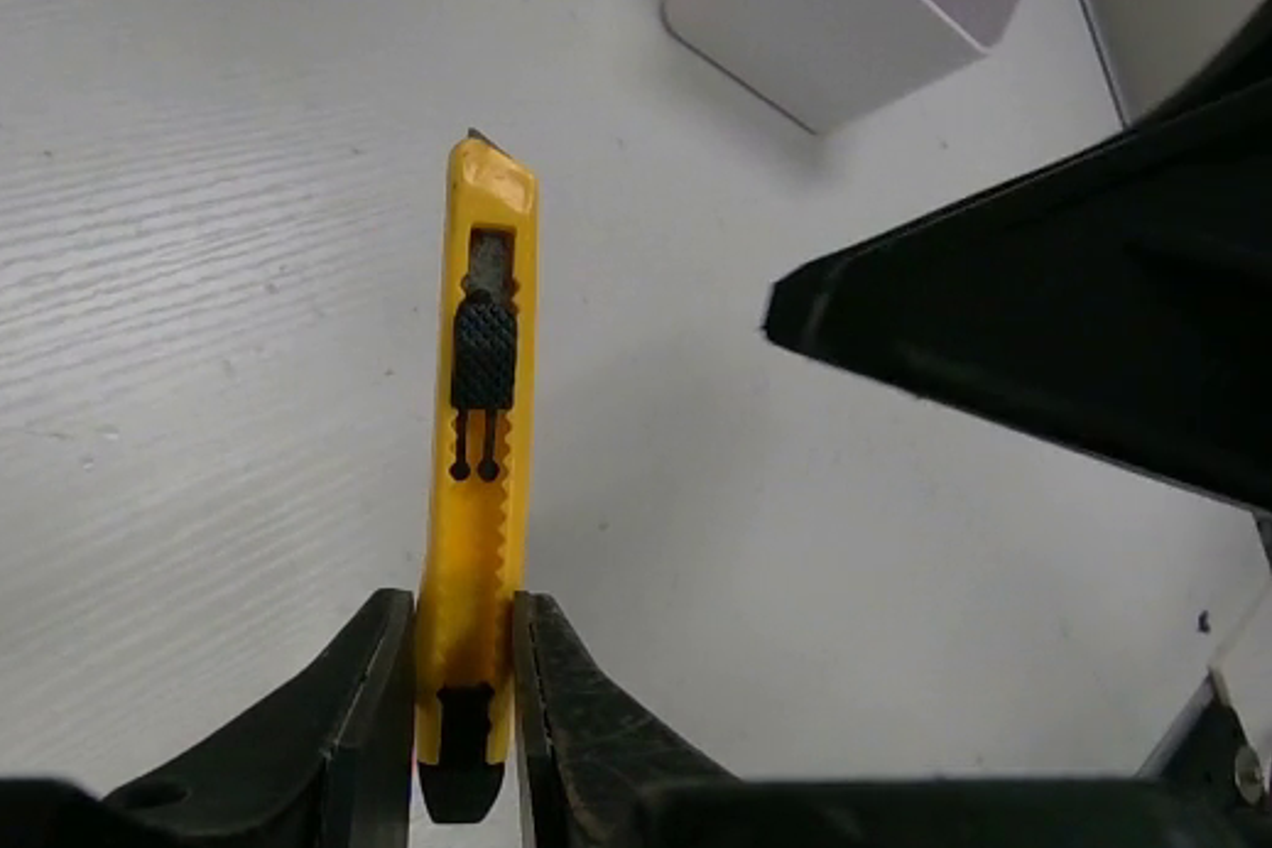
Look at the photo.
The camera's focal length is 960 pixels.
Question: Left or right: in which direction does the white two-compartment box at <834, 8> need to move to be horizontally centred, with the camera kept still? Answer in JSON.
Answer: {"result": "left"}

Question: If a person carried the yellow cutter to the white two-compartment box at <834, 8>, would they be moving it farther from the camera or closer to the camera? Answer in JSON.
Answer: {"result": "farther"}

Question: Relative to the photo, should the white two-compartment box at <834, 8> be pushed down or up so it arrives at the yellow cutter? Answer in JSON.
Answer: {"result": "down"}

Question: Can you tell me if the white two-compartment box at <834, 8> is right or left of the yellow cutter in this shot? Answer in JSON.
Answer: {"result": "right"}

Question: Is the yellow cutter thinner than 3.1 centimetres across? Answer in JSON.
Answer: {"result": true}

